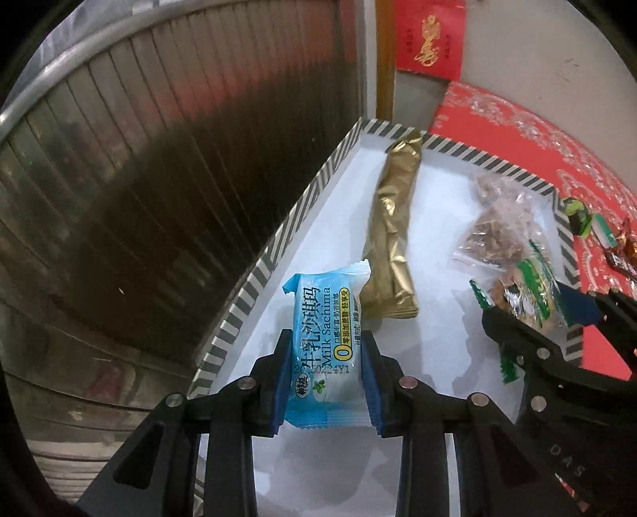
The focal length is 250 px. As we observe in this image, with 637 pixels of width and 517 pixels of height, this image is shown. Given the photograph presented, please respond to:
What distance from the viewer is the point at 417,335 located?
0.141 metres

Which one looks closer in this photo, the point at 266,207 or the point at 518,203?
the point at 518,203

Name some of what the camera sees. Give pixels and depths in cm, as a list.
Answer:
- blue Milk Sachima packet (325, 346): 10.7 cm
- striped-rim tray (278, 247): 14.9 cm

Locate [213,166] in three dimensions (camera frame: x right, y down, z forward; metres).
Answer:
(-0.134, -0.129, 0.252)

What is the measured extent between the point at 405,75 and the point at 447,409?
74.6cm

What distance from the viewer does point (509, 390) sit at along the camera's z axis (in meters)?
0.114

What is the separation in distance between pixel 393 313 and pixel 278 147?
0.326 metres

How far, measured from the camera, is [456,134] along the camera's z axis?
25.6 centimetres

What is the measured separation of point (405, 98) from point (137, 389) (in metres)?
0.883

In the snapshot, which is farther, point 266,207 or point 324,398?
point 266,207

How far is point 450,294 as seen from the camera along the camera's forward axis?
15.1 centimetres

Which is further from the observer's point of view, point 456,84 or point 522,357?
point 456,84

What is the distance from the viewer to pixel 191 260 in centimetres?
27.9

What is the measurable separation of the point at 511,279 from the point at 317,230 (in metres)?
0.139

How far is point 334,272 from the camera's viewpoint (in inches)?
4.96

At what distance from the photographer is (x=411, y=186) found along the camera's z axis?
0.597 feet

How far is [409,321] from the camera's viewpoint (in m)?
0.146

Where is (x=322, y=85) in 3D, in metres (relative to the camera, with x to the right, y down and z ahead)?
(-0.004, -0.351, 0.357)
